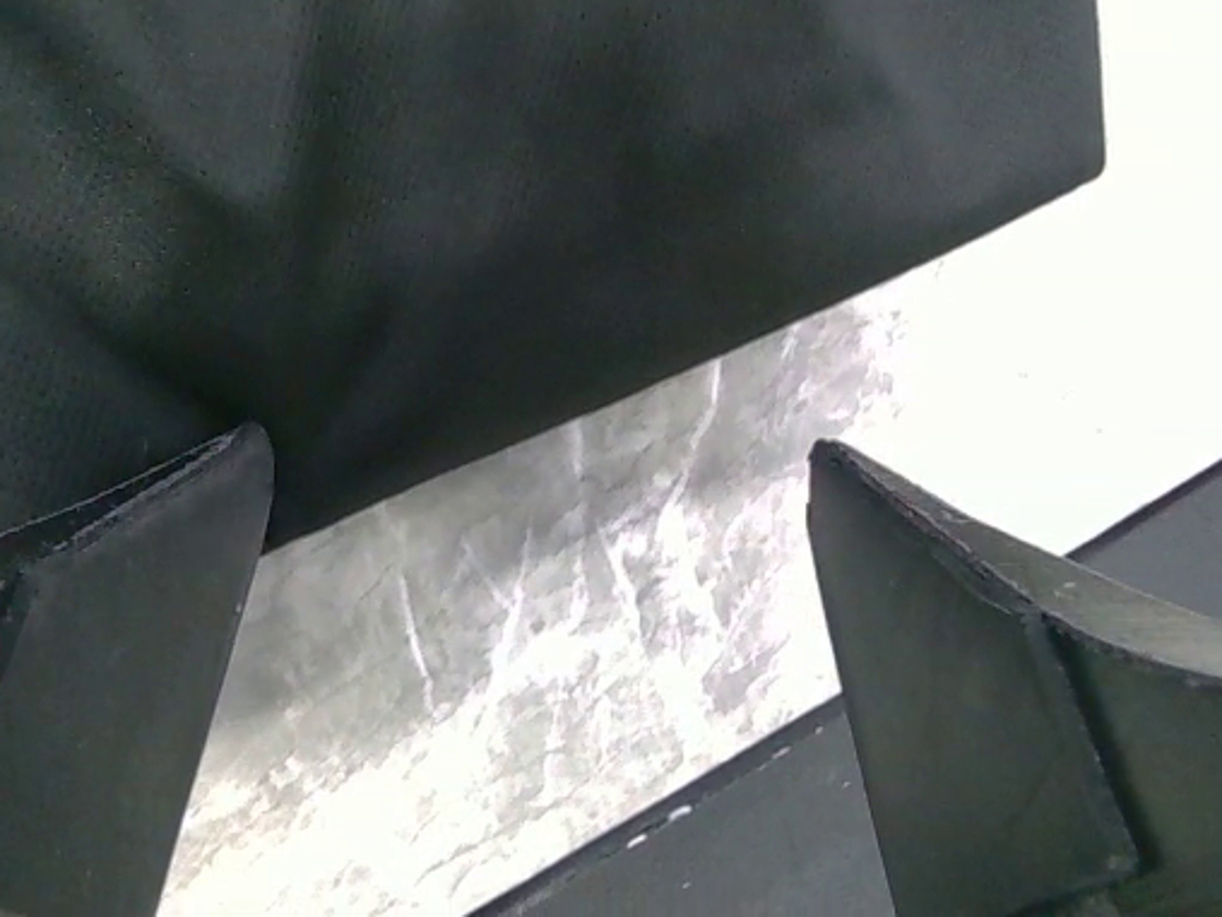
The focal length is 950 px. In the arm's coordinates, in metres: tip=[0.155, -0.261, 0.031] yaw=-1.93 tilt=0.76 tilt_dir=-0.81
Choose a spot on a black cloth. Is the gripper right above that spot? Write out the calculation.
Black cloth: at (386, 111)
Spot straight below the gripper: (506, 431)
Offset right in the picture ≈ -0.020 m
Offset up in the picture ≈ 0.053 m
Picture right, in the arm's axes = (cos(yaw), sin(yaw)) = (cos(-1.93), sin(-1.93)) = (-0.352, -0.936)
Picture up, in the arm's axes = (-sin(yaw), cos(yaw)) = (0.936, -0.352)
Move = offset right × picture right + offset up × picture up = -0.020 × (-0.352, -0.936) + 0.053 × (0.936, -0.352) = (0.057, 0.000) m
New position = tip + move = (0.155, -0.261) + (0.057, 0.000) = (0.212, -0.261) m
Length of the move = √(0.057² + 0.000²) = 0.057 m
Lined up (within 0.02 m)? 0.057 ≥ 0.02, so no
